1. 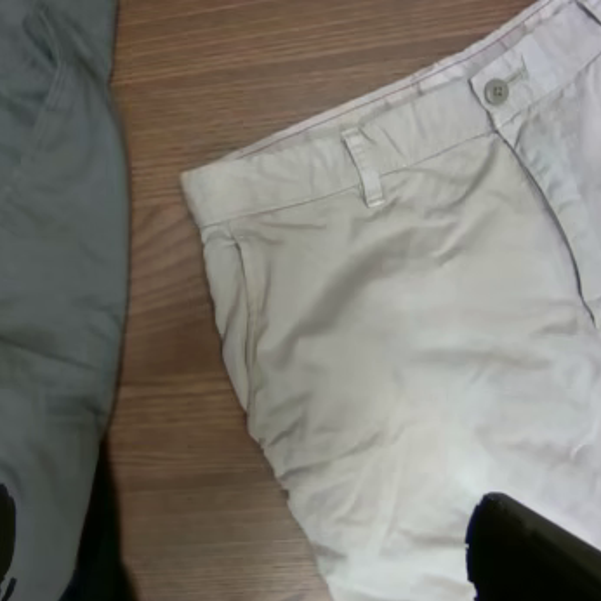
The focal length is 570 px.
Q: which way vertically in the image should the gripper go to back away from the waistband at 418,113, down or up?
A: Down
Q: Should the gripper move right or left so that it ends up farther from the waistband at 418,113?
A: Left
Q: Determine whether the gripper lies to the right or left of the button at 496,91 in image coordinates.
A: Left
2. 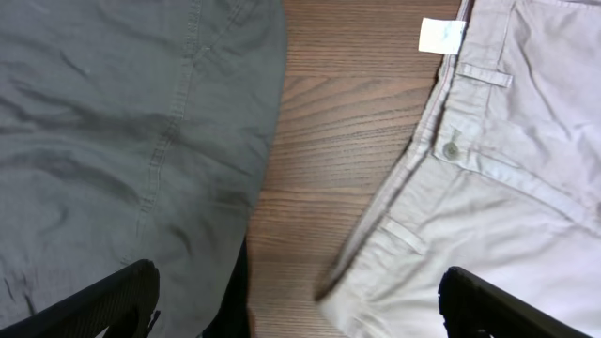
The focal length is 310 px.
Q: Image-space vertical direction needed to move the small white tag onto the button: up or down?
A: Down
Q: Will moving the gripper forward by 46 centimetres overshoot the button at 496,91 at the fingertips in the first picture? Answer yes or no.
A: Yes
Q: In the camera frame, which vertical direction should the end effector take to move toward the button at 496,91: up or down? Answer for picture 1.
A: Up
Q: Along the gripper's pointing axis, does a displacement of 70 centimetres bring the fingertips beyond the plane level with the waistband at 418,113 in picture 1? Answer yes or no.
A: Yes
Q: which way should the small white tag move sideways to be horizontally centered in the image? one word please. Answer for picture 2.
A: Left
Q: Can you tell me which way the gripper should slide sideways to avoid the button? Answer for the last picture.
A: Left
